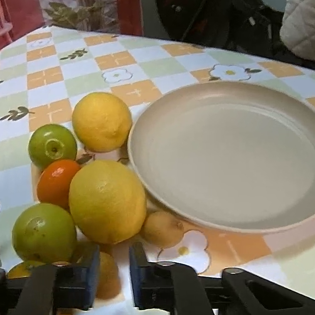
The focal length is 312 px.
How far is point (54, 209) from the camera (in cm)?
21.4
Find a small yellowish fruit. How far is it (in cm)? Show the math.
Pixel: (161, 227)
Edges: (144, 223), (183, 237)
Apparent size = √((183 − 144)² + (237 − 223)²) = 41 px
Actual size ≈ 2.9 cm
Distance from the camera = focal length × actual size / apparent size = 312 × 2.9 / 41 = 22.1 cm
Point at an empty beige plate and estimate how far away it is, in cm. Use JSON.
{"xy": [236, 153], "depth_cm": 27.0}
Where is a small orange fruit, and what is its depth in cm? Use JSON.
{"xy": [57, 182], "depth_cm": 24.2}
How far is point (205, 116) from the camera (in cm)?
30.8
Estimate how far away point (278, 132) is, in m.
0.28
